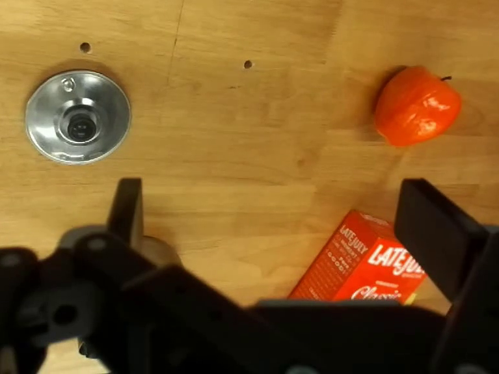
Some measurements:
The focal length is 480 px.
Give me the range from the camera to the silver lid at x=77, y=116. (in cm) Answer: approximately 42.4cm
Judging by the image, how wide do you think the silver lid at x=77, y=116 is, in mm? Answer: approximately 93mm
